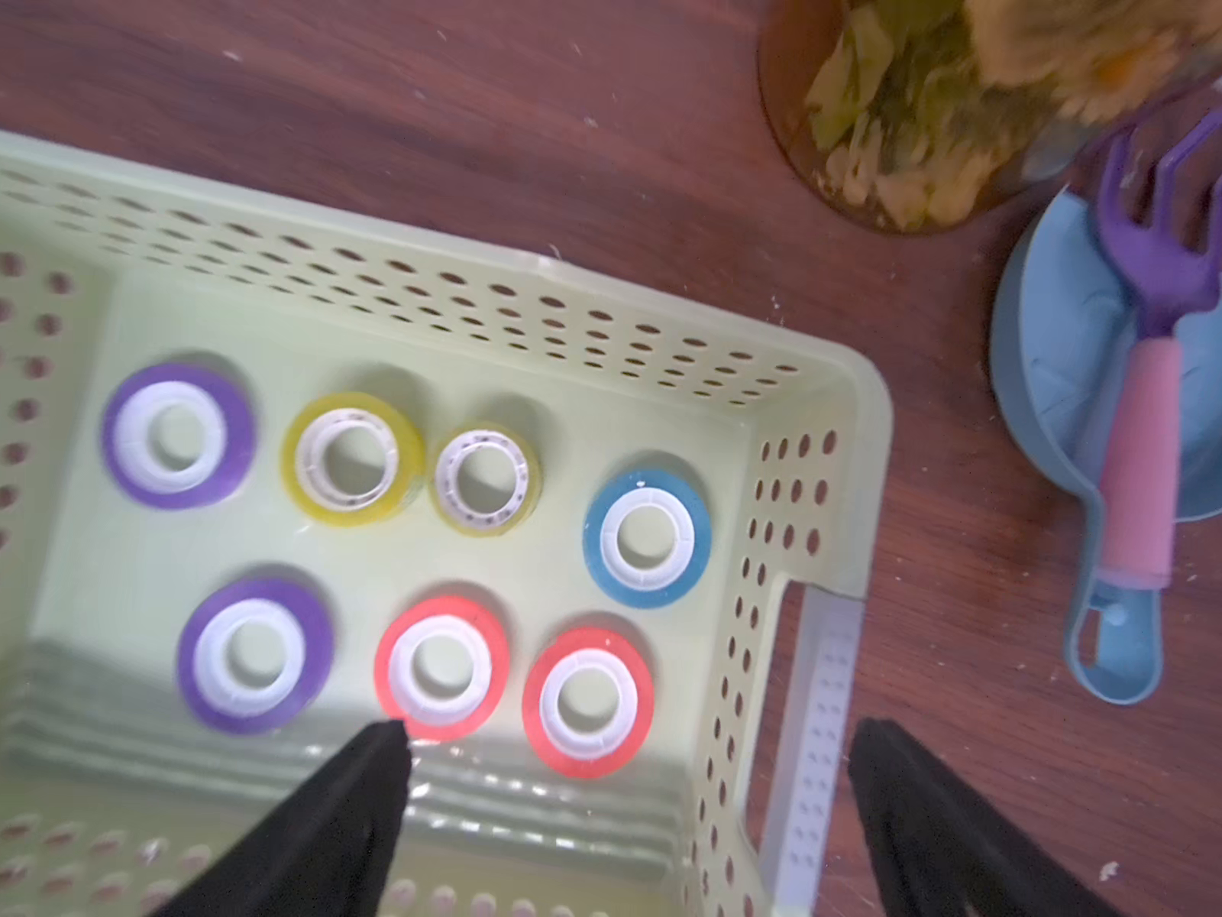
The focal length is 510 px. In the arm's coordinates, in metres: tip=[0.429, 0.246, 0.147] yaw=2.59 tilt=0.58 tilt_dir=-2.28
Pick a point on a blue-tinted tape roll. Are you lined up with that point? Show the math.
Blue-tinted tape roll: pixel (635, 587)
Going straight down, the gripper lands at: (574, 621)
Gap right in the picture: about 0.026 m
Gap up in the picture: about 0.015 m
Picture right, in the arm's axes = (cos(yaw), sin(yaw)) = (cos(2.59), sin(2.59)) = (-0.852, 0.524)
Picture up, in the arm's axes = (-sin(yaw), cos(yaw)) = (-0.524, -0.852)
Move = gap right * picture right + gap up * picture up = 0.026 * (-0.852, 0.524) + 0.015 * (-0.524, -0.852) = (-0.030, 0.001) m
Goal = tip + move = (0.429, 0.246) + (-0.030, 0.001) = (0.399, 0.247) m
Distance to move = sqrt((-0.030)^2 + 0.001^2) = 0.030 m
Lined up (within 0.02 m)? 0.030 >= 0.02, so no
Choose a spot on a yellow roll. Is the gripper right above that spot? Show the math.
Yellow roll: pixel (334, 415)
Going straight down, the gripper lands at: (574, 621)
Gap right in the picture: about -0.099 m
Gap up in the picture: about 0.079 m
Picture right, in the arm's axes = (cos(yaw), sin(yaw)) = (cos(2.59), sin(2.59)) = (-0.852, 0.524)
Picture up, in the arm's axes = (-sin(yaw), cos(yaw)) = (-0.524, -0.852)
Move = gap right * picture right + gap up * picture up = -0.099 * (-0.852, 0.524) + 0.079 * (-0.524, -0.852) = (0.043, -0.119) m
Goal = tip + move = (0.429, 0.246) + (0.043, -0.119) = (0.472, 0.127) m
Distance to move = sqrt(0.043^2 + (-0.119)^2) = 0.127 m
Lined up (within 0.02 m)? 0.127 >= 0.02, so no
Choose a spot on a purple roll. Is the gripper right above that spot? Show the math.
Purple roll: pixel (166, 387)
Going straight down, the gripper lands at: (574, 621)
Gap right in the picture: about -0.165 m
Gap up in the picture: about 0.089 m
Picture right, in the arm's axes = (cos(yaw), sin(yaw)) = (cos(2.59), sin(2.59)) = (-0.852, 0.524)
Picture up, in the arm's axes = (-sin(yaw), cos(yaw)) = (-0.524, -0.852)
Move = gap right * picture right + gap up * picture up = -0.165 * (-0.852, 0.524) + 0.089 * (-0.524, -0.852) = (0.094, -0.162) m
Goal = tip + move = (0.429, 0.246) + (0.094, -0.162) = (0.523, 0.084) m
Distance to move = sqrt(0.094^2 + (-0.162)^2) = 0.187 m
Lined up (within 0.02 m)? 0.187 >= 0.02, so no
